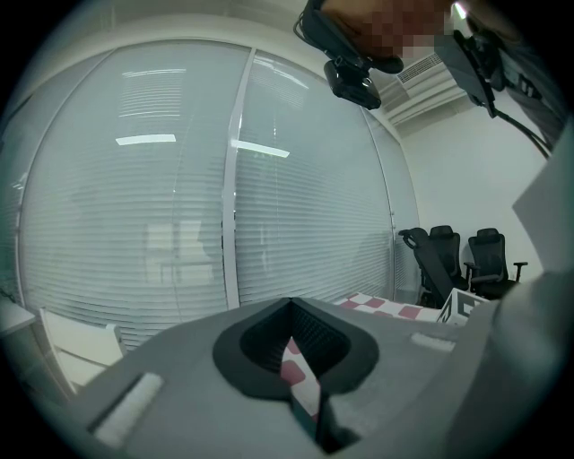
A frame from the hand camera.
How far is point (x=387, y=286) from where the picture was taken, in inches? 29.9 in
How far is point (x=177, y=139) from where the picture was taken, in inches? 11.7 in
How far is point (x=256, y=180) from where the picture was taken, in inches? 16.4 in
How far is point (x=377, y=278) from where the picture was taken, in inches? 27.5 in
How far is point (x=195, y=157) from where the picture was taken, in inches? 12.9 in
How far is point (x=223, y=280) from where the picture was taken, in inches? 13.4 in
